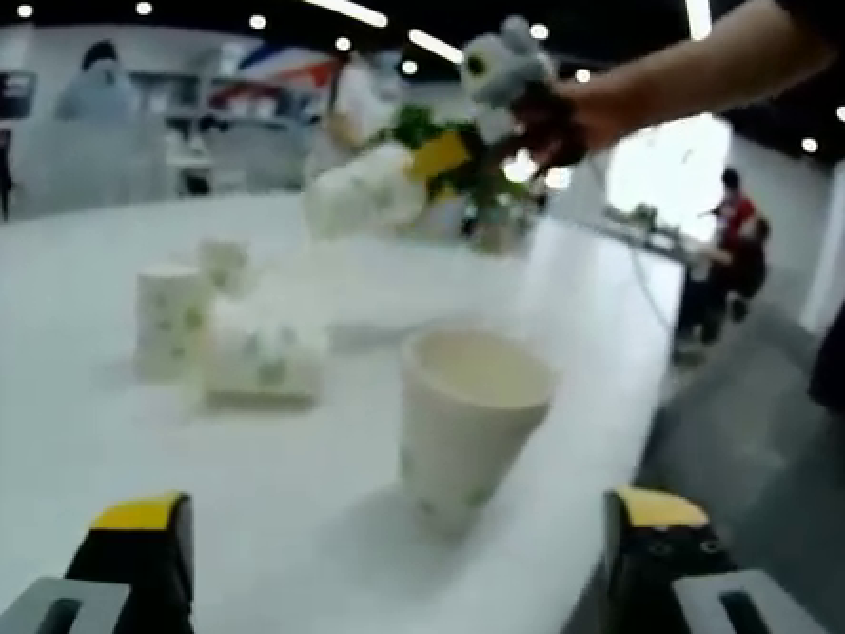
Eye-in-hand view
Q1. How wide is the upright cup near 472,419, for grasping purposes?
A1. 6 cm

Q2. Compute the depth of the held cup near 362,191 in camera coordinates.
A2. 30 cm

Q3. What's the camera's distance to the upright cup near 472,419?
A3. 16 cm

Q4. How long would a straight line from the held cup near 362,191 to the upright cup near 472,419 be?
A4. 21 cm

